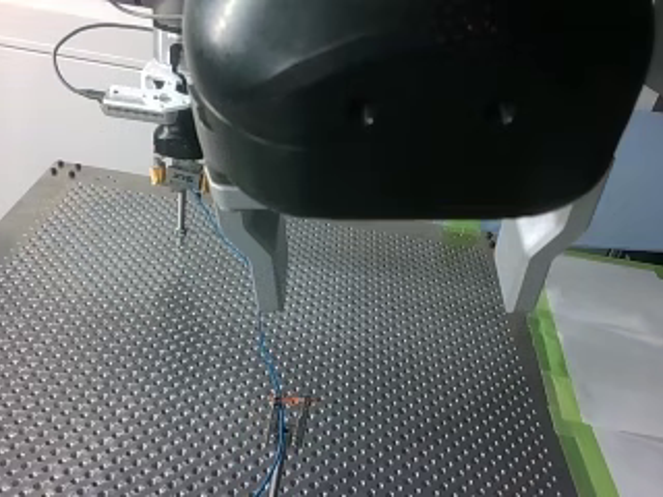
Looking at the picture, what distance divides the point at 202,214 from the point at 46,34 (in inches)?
29.58

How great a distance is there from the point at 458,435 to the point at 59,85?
1.277 m

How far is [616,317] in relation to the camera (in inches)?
39.33

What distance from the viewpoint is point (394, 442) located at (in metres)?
0.707

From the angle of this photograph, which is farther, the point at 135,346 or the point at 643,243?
the point at 643,243

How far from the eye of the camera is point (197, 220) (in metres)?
1.031

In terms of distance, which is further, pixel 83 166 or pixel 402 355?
pixel 83 166

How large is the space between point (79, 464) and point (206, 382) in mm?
165

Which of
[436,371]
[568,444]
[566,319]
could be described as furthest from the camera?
[566,319]

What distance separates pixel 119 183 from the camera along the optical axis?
1094mm

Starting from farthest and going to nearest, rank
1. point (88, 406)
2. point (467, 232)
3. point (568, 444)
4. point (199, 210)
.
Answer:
point (467, 232), point (199, 210), point (568, 444), point (88, 406)

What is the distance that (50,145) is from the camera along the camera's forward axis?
1618 mm

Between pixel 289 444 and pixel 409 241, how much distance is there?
1.625 ft

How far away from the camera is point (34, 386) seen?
695 mm

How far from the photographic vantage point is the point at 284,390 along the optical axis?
747 mm

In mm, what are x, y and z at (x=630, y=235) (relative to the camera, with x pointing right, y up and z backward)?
(564, 25, -1178)

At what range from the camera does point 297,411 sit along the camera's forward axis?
2.371 feet

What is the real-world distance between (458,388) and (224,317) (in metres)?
0.320

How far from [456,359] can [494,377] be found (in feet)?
0.178

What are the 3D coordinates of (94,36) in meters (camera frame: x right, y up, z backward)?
(-0.544, 0.487, -1.481)

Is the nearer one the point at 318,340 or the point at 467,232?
the point at 318,340

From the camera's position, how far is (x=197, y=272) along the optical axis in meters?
0.916

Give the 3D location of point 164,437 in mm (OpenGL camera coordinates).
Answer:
(-176, -200, -665)
